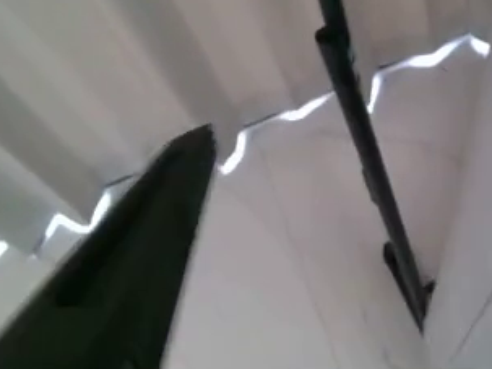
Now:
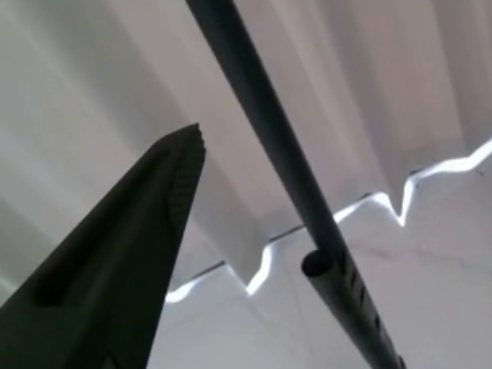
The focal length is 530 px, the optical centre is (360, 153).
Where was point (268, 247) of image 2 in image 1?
[243, 132]
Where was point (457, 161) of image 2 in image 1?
[422, 57]
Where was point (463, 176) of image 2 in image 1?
[427, 71]
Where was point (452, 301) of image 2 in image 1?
[413, 177]
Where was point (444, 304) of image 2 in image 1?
[406, 180]
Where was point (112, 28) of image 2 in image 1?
out of view
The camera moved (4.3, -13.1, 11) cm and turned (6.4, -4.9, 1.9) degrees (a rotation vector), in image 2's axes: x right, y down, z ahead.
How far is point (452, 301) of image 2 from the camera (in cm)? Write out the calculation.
In image 1: (413, 177)
Lens distortion: small
With the camera's turn undone = (413, 177) rotated by (-6.4, 4.9, -1.9) degrees = (462, 235)
Disparity in y = 235 - 301 = -66 px
Pixels from centre = 235 - 153 = 82 px
Depth = (focal length * move down - pixels from centre * move ahead) / disparity = (530 * (-13.1) - 82 * 11) / (-66) = (-6943 - 902) / (-66) = -7845 / (-66) = 118.9 cm
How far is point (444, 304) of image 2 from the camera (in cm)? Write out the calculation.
In image 1: (406, 180)
Lens distortion: small
With the camera's turn undone = (406, 180) rotated by (-6.4, 4.9, -1.9) degrees = (455, 238)
Disparity in y = 238 - 304 = -66 px
Pixels from centre = 238 - 153 = 85 px
Depth = (focal length * move down - pixels from centre * move ahead) / disparity = (530 * (-13.1) - 85 * 11) / (-66) = (-6943 - 935) / (-66) = -7878 / (-66) = 119.4 cm
